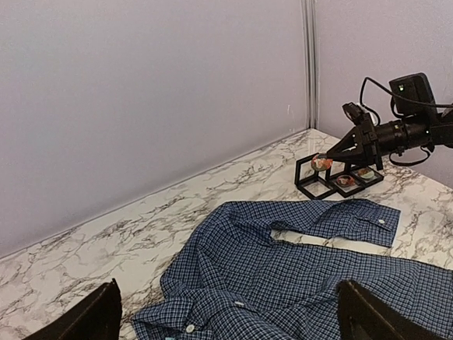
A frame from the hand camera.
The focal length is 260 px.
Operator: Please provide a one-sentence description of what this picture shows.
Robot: A dark blue checked garment lies spread on a marble-patterned surface, while a black robotic arm reaches towards a black compartmented tray holding small items near a pale wall.
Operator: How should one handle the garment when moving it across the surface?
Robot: Grasp the fabric gently by its edge and move it slowly to avoid bunching it.
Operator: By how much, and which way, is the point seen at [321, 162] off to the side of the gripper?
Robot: 6.9 inches to the right
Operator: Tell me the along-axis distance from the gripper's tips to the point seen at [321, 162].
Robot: 14.3 inches
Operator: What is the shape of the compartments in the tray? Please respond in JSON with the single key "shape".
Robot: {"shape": "rectangular"}
